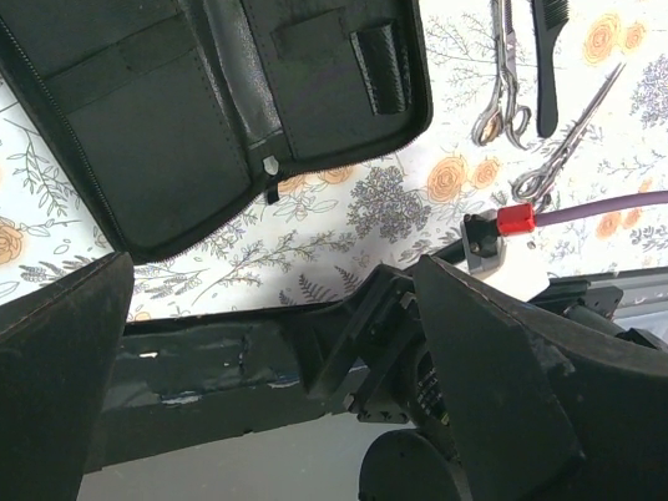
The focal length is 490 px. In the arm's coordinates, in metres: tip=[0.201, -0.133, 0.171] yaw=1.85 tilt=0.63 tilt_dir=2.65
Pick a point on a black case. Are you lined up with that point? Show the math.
Black case: pixel (183, 46)
Going straight down, the gripper lands at: (158, 137)
Gap right in the image ≈ 0.018 m
Gap up in the image ≈ 0.046 m
Image right, in the arm's axes = (cos(yaw), sin(yaw)) = (cos(1.85), sin(1.85)) = (-0.276, 0.961)
Image up, in the arm's axes = (-sin(yaw), cos(yaw)) = (-0.961, -0.276)
Move = gap right × image right + gap up × image up = 0.018 × (-0.276, 0.961) + 0.046 × (-0.961, -0.276) = (-0.049, 0.005) m
New position = tip + move = (0.201, -0.133) + (-0.049, 0.005) = (0.152, -0.128) m
Length of the move = √((-0.049)² + 0.005²) = 0.049 m
Lined up (within 0.02 m)? 0.049 ≥ 0.02, so no
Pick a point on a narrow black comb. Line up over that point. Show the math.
Narrow black comb: pixel (546, 24)
Going straight down, the gripper lands at: (158, 137)
Gap right in the image ≈ 0.294 m
Gap up in the image ≈ 0.048 m
Image right, in the arm's axes = (cos(yaw), sin(yaw)) = (cos(1.85), sin(1.85)) = (-0.276, 0.961)
Image up, in the arm's axes = (-sin(yaw), cos(yaw)) = (-0.961, -0.276)
Move = gap right × image right + gap up × image up = 0.294 × (-0.276, 0.961) + 0.048 × (-0.961, -0.276) = (-0.127, 0.269) m
New position = tip + move = (0.201, -0.133) + (-0.127, 0.269) = (0.074, 0.136) m
Length of the move = √((-0.127)² + 0.269²) = 0.297 m
Lined up already (within 0.02 m)? 0.297 ≥ 0.02, so no
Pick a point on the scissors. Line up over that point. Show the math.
Scissors: pixel (532, 188)
Going straight down, the gripper lands at: (158, 137)
Gap right in the image ≈ 0.330 m
Gap up in the image ≈ -0.094 m
Image right, in the arm's axes = (cos(yaw), sin(yaw)) = (cos(1.85), sin(1.85)) = (-0.276, 0.961)
Image up, in the arm's axes = (-sin(yaw), cos(yaw)) = (-0.961, -0.276)
Move = gap right × image right + gap up × image up = 0.330 × (-0.276, 0.961) + (-0.094) × (-0.961, -0.276) = (-0.001, 0.343) m
New position = tip + move = (0.201, -0.133) + (-0.001, 0.343) = (0.200, 0.210) m
Length of the move = √((-0.001)² + 0.343²) = 0.343 m
Lined up already (within 0.02 m)? 0.343 ≥ 0.02, so no
